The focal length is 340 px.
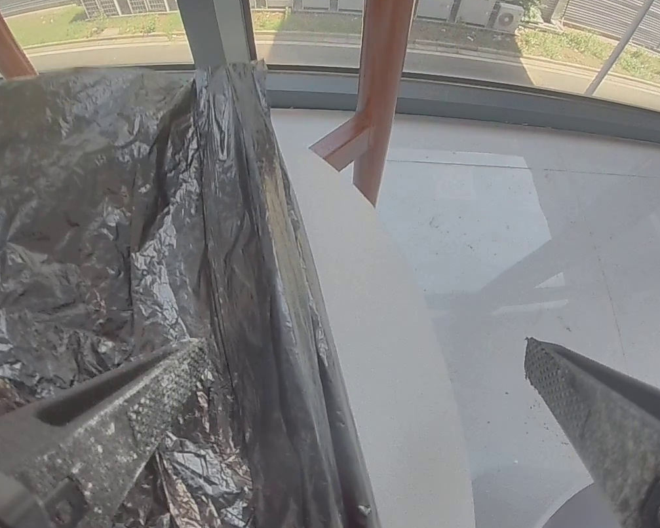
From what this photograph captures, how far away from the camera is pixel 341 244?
156mm

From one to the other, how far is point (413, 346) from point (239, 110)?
0.12 m

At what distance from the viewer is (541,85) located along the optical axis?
2.296 feet

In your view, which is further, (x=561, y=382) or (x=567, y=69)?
(x=567, y=69)

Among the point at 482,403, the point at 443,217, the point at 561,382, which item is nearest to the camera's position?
the point at 561,382

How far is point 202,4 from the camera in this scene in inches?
16.11

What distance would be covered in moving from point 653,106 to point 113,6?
59.86 inches

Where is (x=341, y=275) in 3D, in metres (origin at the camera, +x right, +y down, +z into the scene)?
(0.005, 0.005, 0.150)

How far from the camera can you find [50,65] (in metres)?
0.66

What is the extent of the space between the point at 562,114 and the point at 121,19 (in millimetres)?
1091

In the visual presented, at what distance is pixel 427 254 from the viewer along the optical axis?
2.012 feet

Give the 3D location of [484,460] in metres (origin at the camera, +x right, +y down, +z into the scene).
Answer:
(0.236, 0.325, 0.498)

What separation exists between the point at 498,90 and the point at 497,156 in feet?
0.59

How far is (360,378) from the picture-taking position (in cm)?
13.7

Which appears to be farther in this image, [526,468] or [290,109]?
[290,109]

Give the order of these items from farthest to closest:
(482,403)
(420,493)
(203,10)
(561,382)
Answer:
(482,403), (203,10), (420,493), (561,382)

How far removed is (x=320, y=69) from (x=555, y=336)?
0.74 m

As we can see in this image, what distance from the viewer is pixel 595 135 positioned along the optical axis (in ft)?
2.41

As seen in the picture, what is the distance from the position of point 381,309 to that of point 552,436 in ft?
1.89

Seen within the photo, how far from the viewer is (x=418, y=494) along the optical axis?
12.5cm

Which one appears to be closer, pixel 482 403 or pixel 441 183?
pixel 482 403

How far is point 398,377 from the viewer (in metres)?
0.14

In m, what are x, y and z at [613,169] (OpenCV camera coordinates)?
(0.745, -0.208, 0.698)
